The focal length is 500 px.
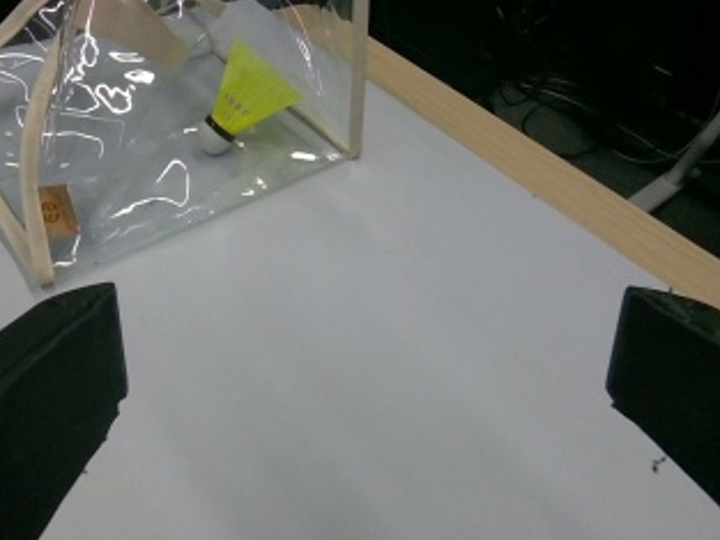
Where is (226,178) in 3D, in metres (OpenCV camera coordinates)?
(-0.099, -0.068, 0.366)

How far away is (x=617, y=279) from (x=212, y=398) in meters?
0.284

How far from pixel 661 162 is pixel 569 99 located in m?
0.386

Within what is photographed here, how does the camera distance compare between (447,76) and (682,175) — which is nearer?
(682,175)

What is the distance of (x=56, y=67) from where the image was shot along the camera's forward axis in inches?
11.17

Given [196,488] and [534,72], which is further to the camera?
[534,72]

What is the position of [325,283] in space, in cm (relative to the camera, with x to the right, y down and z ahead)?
(-2.3, 0.9, 31.9)

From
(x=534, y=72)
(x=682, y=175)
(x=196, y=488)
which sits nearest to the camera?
(x=196, y=488)

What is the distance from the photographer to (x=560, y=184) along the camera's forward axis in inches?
18.23

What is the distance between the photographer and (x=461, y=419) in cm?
27.4

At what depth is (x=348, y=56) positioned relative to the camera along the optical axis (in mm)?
347

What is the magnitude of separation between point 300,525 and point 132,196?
9.50 inches

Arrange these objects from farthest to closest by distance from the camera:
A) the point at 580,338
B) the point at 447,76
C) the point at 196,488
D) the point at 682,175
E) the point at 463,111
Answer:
the point at 447,76
the point at 682,175
the point at 463,111
the point at 580,338
the point at 196,488

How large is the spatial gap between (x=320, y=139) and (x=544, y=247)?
0.638 ft

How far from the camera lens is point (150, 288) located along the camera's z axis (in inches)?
11.59

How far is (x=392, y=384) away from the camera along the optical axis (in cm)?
28.1

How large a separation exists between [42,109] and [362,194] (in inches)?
8.51

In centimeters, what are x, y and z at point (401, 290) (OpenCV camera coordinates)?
(2.6, 1.3, 32.6)

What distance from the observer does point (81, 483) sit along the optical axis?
0.722 ft

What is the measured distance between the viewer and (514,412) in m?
0.282

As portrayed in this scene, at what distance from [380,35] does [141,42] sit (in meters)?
1.578

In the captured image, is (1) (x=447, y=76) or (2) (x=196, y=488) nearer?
(2) (x=196, y=488)

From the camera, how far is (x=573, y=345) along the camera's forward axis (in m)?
0.319
